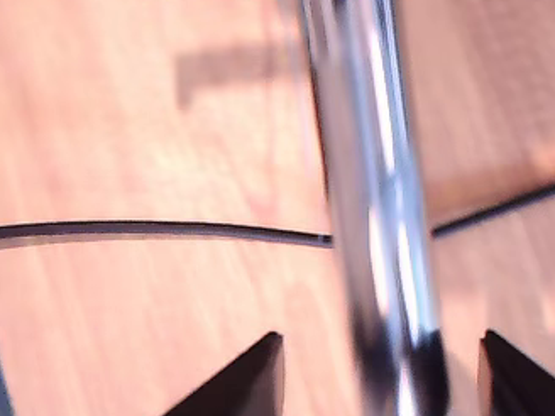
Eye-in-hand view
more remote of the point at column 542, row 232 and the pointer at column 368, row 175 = point at column 542, row 232
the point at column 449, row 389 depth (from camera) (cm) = 12.8
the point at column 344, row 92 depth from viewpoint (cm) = 11.6
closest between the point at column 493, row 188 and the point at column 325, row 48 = point at column 325, row 48
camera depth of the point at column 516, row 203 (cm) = 24.5
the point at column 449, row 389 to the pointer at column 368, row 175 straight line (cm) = 4.1
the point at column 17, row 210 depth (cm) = 27.3
